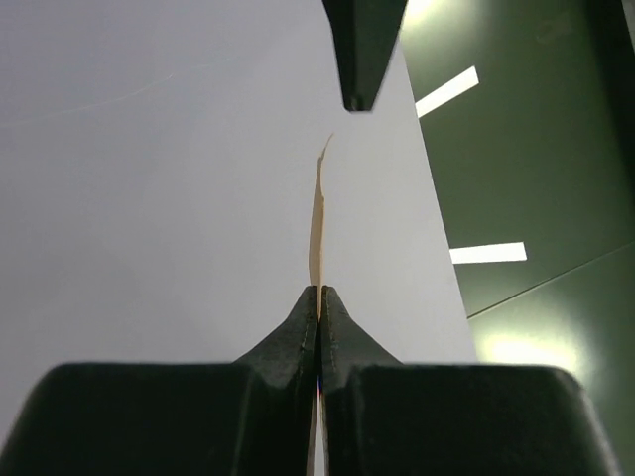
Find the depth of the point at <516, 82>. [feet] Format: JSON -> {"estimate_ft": 4.0}
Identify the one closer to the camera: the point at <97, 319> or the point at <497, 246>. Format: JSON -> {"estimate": "point at <97, 319>"}
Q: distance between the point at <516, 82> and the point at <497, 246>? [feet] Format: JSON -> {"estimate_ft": 1.8}
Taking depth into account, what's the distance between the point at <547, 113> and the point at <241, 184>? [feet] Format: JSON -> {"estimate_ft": 3.7}
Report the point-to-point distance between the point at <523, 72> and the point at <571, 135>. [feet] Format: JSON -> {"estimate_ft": 0.9}
